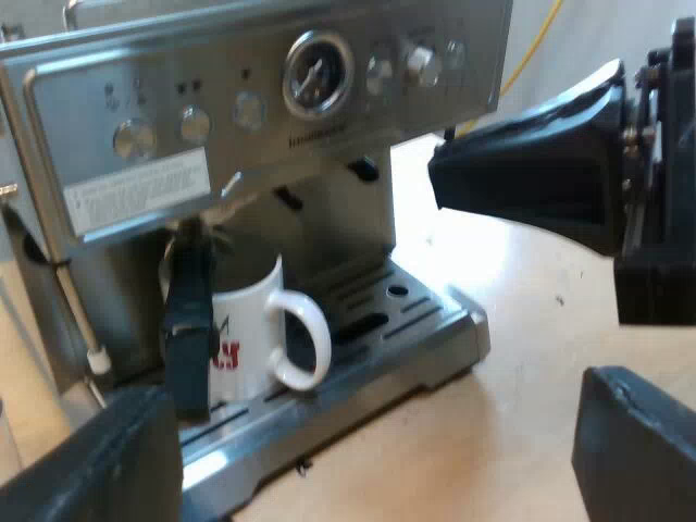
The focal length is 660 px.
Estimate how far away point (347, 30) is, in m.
0.350
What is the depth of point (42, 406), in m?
0.534
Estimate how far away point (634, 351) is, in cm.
60.2
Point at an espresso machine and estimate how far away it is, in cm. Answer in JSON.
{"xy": [158, 114], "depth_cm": 30.5}
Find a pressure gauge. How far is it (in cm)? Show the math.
Pixel: (318, 78)
Edges: (318, 32), (318, 119)
Apparent span = 119 − 32 = 87 px
Physical span ≈ 4.6 cm
Distance = focal length × physical span / apparent span = 660 × 4.6 / 87 = 34.9 cm
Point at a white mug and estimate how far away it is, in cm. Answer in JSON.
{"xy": [252, 361], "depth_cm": 44.8}
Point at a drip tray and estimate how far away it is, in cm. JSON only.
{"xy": [405, 337], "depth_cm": 52.4}
